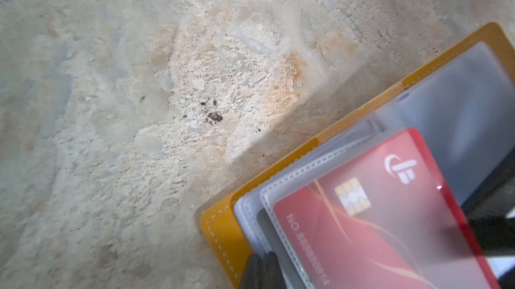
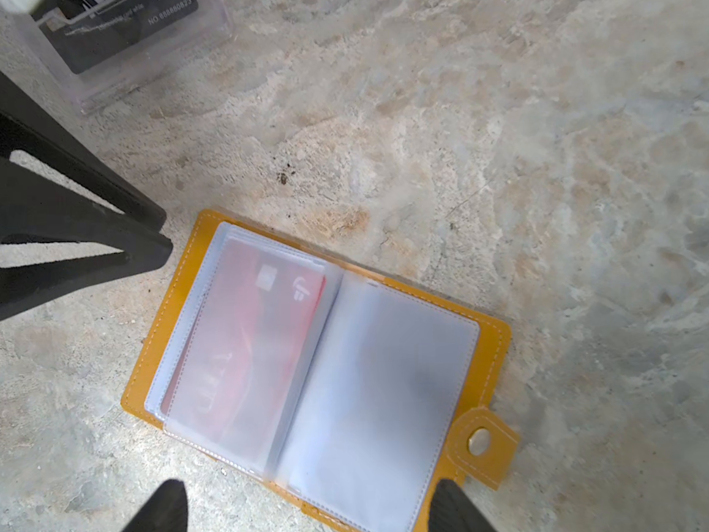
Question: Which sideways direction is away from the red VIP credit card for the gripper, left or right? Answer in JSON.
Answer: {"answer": "right"}

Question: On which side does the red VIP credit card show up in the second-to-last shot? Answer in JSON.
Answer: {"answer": "right"}

